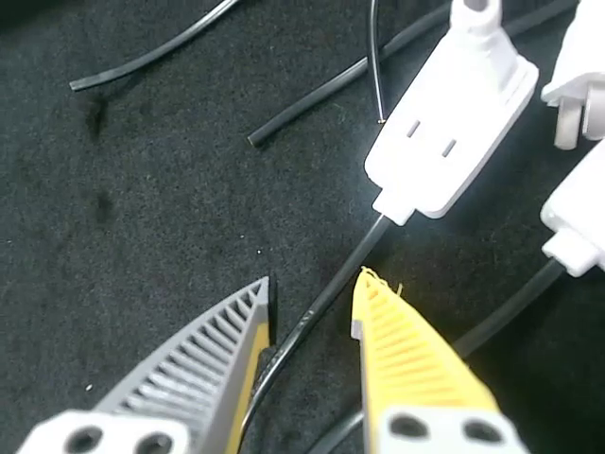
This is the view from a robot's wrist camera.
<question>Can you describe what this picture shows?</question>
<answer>A gripper with ribbed grey and yellow fingers is over a dark surface with several dark cables and white electrical connectors.</answer>
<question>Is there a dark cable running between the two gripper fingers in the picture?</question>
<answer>Yes, there is.</answer>
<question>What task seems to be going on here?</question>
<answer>The gripper seems to be handling or reaching for a cable attached to a white electrical connector.</answer>
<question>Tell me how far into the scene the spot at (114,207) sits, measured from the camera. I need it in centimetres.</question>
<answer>18.5 cm.</answer>
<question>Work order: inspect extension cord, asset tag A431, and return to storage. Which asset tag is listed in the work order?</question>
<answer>A431</answer>
